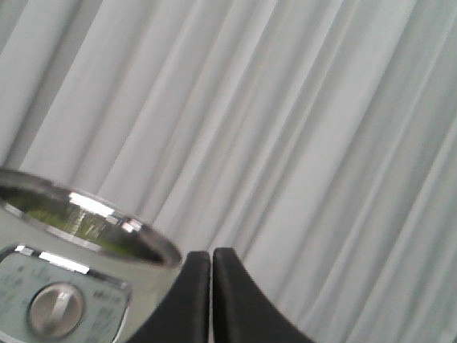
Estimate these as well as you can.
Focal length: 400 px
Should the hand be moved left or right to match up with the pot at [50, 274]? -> Left
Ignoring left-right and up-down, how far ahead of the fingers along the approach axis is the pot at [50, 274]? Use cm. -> 16.6 cm
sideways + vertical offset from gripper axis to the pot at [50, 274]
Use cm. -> Left 12.2 cm, then down 11.7 cm
